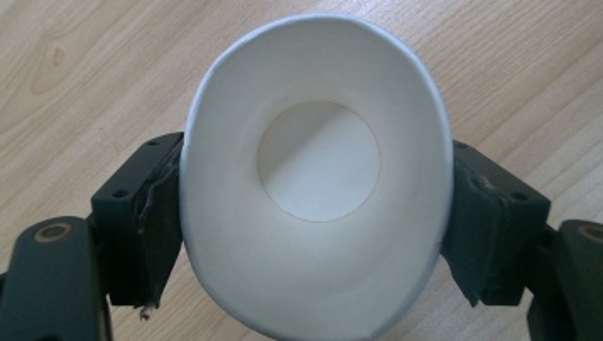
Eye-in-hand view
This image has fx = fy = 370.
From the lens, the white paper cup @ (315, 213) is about 0.157 metres away.
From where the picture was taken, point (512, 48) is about 0.158 metres away.
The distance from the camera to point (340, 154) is 0.154 metres.
